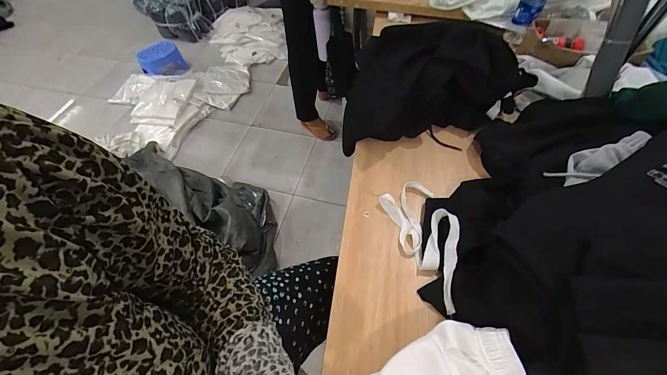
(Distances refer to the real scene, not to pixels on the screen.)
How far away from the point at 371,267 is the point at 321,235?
862 millimetres

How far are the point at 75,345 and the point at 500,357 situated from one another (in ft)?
1.394

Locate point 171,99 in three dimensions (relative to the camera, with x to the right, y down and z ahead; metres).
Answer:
(-0.871, -0.476, 1.636)

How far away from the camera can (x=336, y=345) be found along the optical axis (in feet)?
1.467

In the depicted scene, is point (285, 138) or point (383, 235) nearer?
point (383, 235)

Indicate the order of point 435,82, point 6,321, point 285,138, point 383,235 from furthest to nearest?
point 285,138 > point 435,82 > point 383,235 > point 6,321

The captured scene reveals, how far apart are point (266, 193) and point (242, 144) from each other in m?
0.373

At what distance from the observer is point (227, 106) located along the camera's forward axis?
1728 millimetres

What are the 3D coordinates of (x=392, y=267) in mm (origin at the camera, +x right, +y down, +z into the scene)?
(99, 133, 506)

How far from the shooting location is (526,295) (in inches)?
14.26

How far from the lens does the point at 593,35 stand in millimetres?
762

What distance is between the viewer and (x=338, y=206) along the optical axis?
141.4 centimetres

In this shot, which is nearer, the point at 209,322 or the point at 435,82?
the point at 209,322

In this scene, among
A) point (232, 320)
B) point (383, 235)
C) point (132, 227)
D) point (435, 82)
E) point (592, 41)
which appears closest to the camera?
point (132, 227)

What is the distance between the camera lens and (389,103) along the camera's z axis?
703 millimetres

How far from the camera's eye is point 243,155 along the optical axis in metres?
1.568

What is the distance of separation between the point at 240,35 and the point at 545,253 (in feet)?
6.778

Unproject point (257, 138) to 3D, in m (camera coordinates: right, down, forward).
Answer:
(-0.403, -0.260, 1.614)

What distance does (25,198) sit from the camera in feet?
0.530

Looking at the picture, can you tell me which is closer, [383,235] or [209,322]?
[209,322]

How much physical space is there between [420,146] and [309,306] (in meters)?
0.400

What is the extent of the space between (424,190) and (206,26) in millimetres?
2034

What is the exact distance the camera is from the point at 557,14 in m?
0.853
